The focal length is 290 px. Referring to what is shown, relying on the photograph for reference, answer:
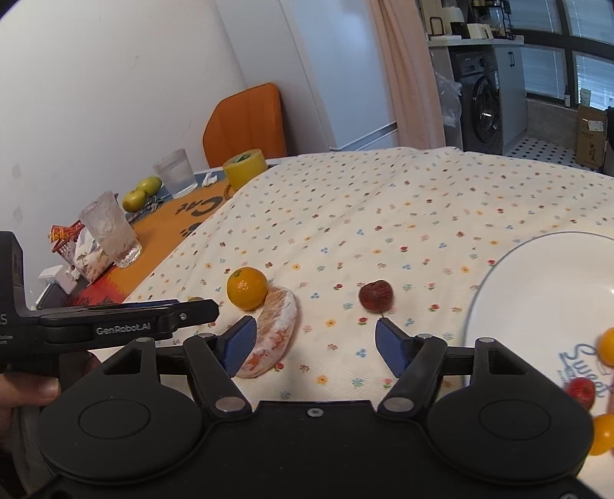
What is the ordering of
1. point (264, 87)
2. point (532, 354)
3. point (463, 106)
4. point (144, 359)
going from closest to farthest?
point (144, 359) < point (532, 354) < point (264, 87) < point (463, 106)

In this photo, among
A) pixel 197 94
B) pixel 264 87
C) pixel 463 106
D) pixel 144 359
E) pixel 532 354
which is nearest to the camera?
pixel 144 359

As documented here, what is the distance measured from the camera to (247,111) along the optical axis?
1.070 metres

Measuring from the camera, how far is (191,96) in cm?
106.3

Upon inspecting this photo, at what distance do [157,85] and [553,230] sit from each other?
139.0cm

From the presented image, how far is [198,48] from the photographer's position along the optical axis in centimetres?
97.1

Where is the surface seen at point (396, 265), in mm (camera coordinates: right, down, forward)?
(72, 9, 249)

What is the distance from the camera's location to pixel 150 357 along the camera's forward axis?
7.1 cm

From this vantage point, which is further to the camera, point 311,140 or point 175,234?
point 311,140

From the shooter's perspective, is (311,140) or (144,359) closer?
(144,359)

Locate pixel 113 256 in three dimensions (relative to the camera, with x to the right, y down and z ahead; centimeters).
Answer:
(-35.6, 0.4, 41.3)

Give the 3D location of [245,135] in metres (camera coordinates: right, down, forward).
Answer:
(-0.297, -0.500, 1.107)

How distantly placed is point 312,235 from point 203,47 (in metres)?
1.244

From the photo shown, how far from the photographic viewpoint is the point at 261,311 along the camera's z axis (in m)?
0.242

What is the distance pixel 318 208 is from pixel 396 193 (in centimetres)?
10.1

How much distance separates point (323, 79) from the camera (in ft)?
2.701

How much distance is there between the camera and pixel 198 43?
3.149 feet

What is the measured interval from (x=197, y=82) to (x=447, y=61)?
3.995 ft

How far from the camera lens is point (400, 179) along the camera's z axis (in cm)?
34.8

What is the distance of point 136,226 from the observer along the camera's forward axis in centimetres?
58.1

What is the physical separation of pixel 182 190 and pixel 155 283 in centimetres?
34.7

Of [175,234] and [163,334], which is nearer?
[163,334]

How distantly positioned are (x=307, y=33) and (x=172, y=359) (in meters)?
0.983
